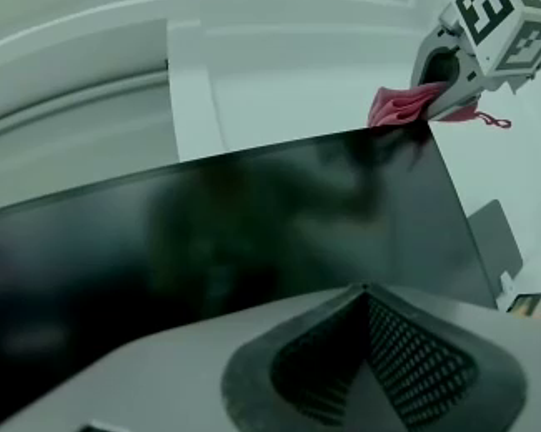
Measure how far the surface at (426, 193) and the cloth at (405, 105) are from each other. Answer in a sentence. The vector from the surface at (426, 193) to the cloth at (405, 105) has a length of 10.5 centimetres.
how far away is the cloth at (405, 105) from the camera in this shot
Answer in a sentence. The depth of the cloth at (405, 105) is 23.2 centimetres.
Tell me how far into the scene the surface at (395, 200) sits, measured from the camera. Answer in a sentence. The depth at the surface at (395, 200) is 22.6 centimetres.
What distance is the surface at (280, 20) from the camera at? Answer in a sentence. The surface at (280, 20) lies at roughly 63.6 centimetres from the camera.
Of the surface at (441, 83) and the surface at (540, 54), which lies nearer to the camera? Answer in a sentence. In this photo, of the surface at (441, 83) and the surface at (540, 54), the one closer to the camera is the surface at (540, 54).
Next: the surface at (202, 130) or the surface at (426, 193), which is closer to the camera? Answer in a sentence. Between the surface at (202, 130) and the surface at (426, 193), the one more in the foreground is the surface at (426, 193).
What's the depth to the surface at (353, 112)? Answer in a sentence. The estimated depth of the surface at (353, 112) from the camera is 62.9 centimetres.
